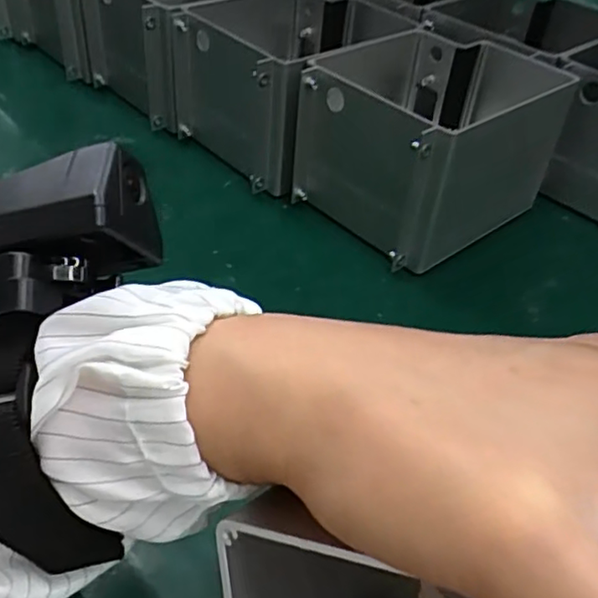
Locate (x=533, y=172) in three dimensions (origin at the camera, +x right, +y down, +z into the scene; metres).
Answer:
(0.177, -0.096, 0.476)

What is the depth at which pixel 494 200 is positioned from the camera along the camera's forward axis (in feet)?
1.50

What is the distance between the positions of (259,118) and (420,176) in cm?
15.0

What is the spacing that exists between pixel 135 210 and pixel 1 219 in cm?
3.4

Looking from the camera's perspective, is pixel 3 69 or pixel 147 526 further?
pixel 3 69

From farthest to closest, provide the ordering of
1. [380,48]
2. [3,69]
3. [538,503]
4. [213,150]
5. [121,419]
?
[3,69] > [213,150] > [380,48] > [121,419] > [538,503]

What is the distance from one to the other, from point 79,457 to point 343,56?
1.257 feet

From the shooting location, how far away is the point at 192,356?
140 mm

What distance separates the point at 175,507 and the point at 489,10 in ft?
1.83

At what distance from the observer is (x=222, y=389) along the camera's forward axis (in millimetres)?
136

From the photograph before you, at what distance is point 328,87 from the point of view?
419 millimetres

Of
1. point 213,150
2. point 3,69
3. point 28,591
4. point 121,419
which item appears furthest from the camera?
point 3,69

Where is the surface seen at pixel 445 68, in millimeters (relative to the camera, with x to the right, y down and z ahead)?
(114, -179, 490)

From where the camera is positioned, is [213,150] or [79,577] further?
[213,150]

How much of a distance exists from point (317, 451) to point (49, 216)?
3.56 inches

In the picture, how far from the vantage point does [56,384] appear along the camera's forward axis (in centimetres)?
14.0

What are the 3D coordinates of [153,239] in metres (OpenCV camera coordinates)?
(-0.041, -0.017, 0.180)

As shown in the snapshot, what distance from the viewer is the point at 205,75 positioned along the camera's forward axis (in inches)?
19.79

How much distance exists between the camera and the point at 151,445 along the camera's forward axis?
140 millimetres

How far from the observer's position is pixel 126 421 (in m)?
0.14

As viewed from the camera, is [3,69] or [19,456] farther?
[3,69]

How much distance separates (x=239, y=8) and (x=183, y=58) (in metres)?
0.09

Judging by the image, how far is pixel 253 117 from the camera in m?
0.48
